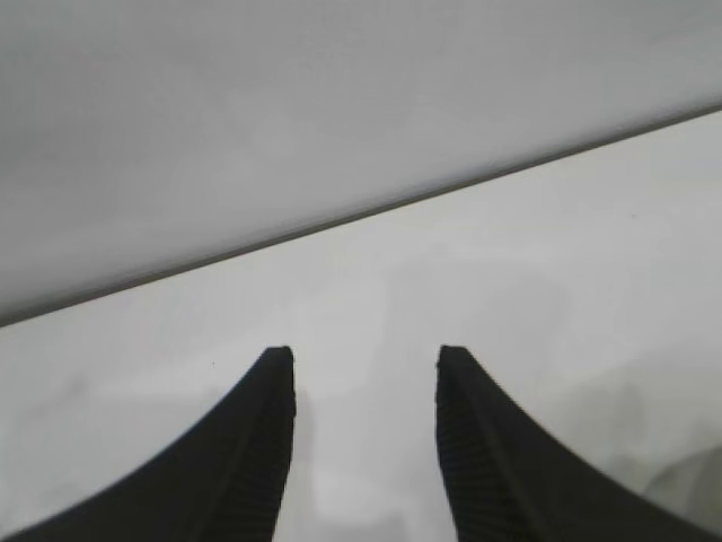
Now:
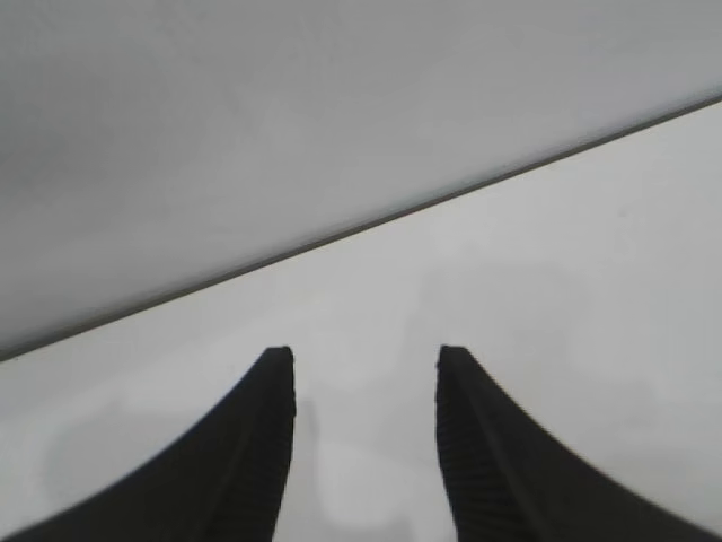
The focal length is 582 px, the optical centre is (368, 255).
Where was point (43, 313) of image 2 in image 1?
[6, 290]
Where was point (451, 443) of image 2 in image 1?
on the gripper
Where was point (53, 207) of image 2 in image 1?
[21, 175]
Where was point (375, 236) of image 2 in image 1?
[364, 228]
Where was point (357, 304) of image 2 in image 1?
[342, 298]
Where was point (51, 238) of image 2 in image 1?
[18, 210]
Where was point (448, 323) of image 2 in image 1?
[435, 322]
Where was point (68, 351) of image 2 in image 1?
[31, 333]
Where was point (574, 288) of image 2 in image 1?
[565, 293]
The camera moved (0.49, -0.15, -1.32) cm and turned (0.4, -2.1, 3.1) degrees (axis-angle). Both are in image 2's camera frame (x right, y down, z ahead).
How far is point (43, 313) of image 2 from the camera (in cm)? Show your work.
Match in image 1: (6, 290)
Lens distortion: small
Corrected for the turn = (6, 290) rotated by (-0.4, 2.1, -3.1) degrees = (37, 312)
Shift in x = 37 - 43 = -6 px, too small to triangulate
Estimated depth ≈ 28.1 cm
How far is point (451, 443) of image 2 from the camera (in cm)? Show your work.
Match in image 1: it moves with the camera, so can't triangulate
Estimated depth ≈ 10.8 cm
